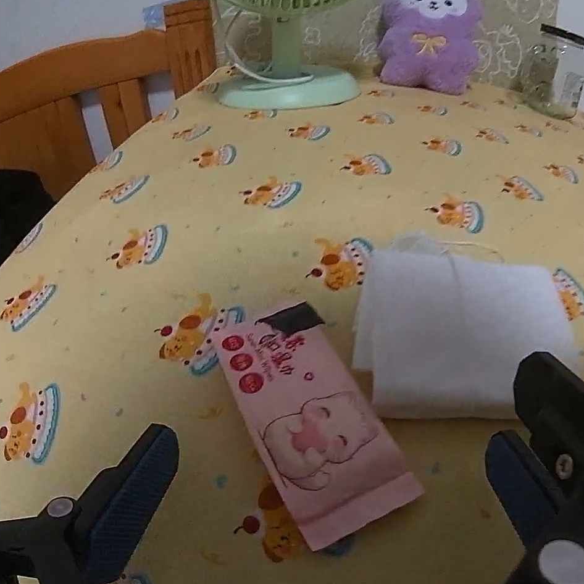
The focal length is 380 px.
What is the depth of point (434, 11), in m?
0.37
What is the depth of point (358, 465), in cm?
11.1
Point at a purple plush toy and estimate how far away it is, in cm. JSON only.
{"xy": [431, 9], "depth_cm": 36.6}
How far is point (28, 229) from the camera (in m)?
0.52
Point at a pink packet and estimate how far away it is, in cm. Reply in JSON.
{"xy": [334, 463], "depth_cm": 11.1}
